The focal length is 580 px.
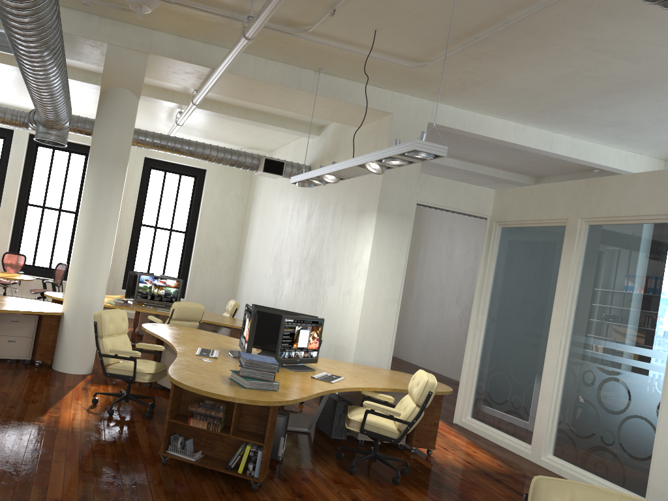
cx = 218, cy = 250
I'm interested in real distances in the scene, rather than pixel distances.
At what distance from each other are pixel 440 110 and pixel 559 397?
4025 millimetres

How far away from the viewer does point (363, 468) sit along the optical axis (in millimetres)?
5560

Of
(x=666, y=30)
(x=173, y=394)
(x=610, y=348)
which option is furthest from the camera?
(x=610, y=348)

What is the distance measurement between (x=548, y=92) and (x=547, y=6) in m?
2.40

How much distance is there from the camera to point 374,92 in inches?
311

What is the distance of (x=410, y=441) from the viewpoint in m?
6.35

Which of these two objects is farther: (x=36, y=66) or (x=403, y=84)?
(x=403, y=84)

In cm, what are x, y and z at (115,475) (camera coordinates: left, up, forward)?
(78, -170, 435)

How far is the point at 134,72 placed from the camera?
7.28 meters

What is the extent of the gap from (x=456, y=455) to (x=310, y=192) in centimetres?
529

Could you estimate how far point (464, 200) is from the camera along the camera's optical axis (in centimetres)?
824

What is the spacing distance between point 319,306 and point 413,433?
3204 mm

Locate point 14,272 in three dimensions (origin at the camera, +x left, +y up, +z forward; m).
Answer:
(4.52, -0.48, 12.79)

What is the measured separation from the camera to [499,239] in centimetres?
820

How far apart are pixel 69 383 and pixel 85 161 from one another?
8.30m

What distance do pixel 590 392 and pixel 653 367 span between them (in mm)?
781

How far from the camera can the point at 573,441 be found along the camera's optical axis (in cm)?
649

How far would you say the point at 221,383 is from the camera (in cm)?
473

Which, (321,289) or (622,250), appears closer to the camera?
(622,250)

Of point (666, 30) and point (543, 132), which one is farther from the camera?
point (543, 132)

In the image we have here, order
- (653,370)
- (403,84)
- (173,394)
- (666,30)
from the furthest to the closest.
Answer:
(403,84) → (653,370) → (666,30) → (173,394)

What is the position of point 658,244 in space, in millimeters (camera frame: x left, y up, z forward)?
(-4498, 57, 5913)

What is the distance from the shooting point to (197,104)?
28.8ft
